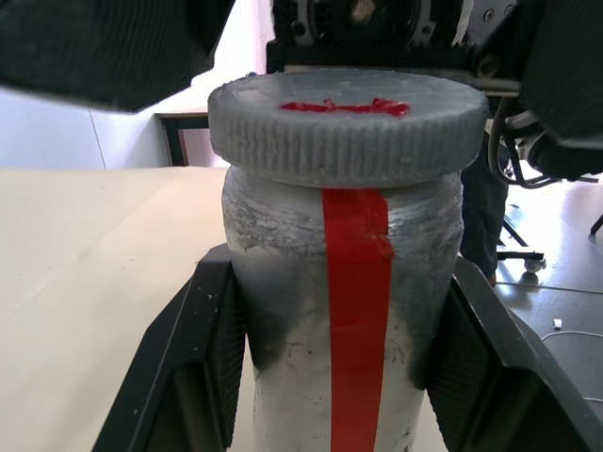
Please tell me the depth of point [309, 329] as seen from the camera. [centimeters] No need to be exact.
7cm
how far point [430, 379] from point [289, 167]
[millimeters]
56mm
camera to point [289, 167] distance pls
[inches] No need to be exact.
2in
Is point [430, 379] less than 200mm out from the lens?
yes
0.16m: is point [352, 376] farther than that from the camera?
no
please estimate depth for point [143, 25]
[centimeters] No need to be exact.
6cm
